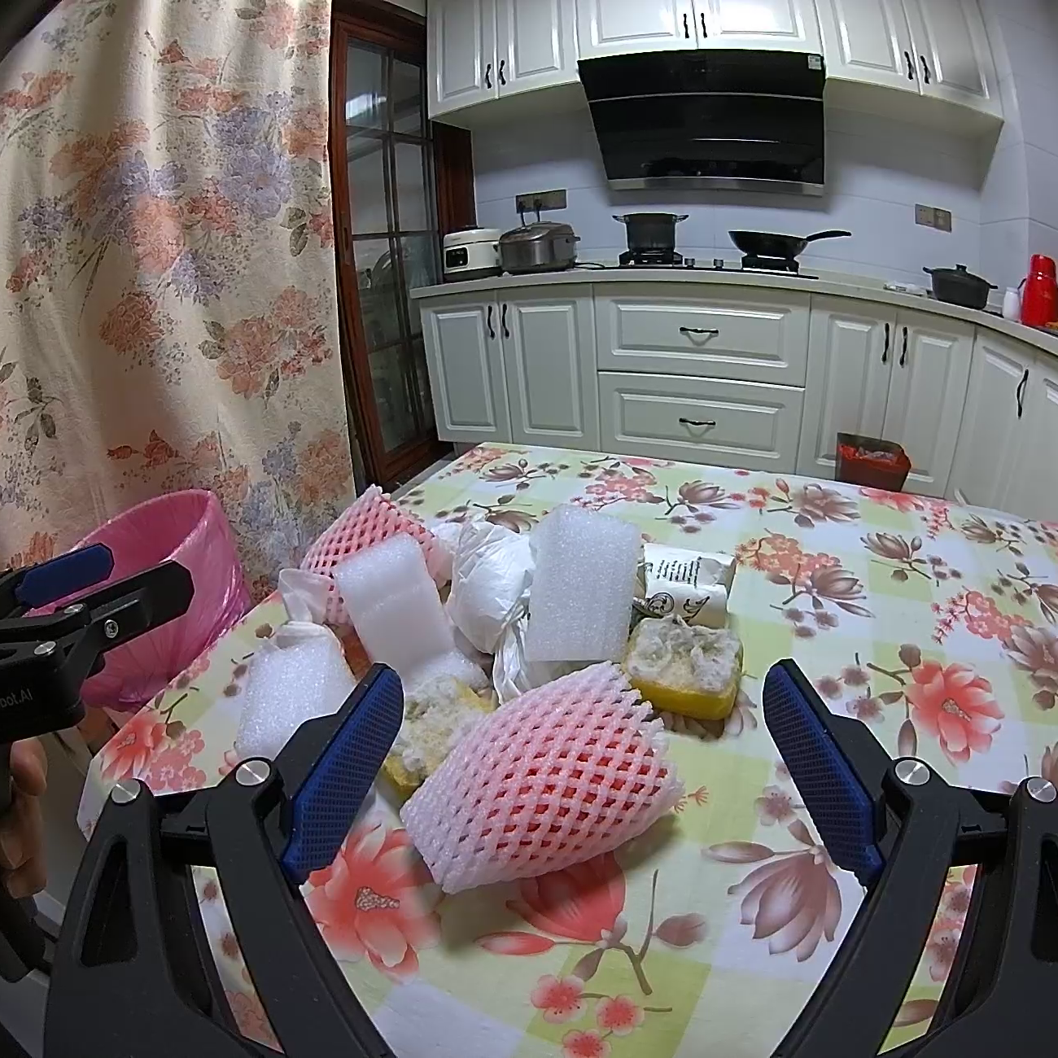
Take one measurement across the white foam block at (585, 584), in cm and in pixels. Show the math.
Physical span ≈ 5.8 cm
Edge pixels: (532, 581), (634, 588)
Span in pixels = √((634 − 532)² + (588 − 581)²) = 102 px
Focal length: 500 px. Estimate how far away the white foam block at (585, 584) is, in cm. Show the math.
Depth = focal length × physical span ÷ span in pixels = 500 × 5.8 ÷ 102 = 28.4 cm
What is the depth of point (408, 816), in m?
0.172
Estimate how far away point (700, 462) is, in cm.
179.4
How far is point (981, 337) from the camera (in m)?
1.140
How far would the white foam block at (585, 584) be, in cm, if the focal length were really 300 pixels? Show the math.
Depth = focal length × physical span ÷ span in pixels = 300 × 5.8 ÷ 102 = 17.1 cm
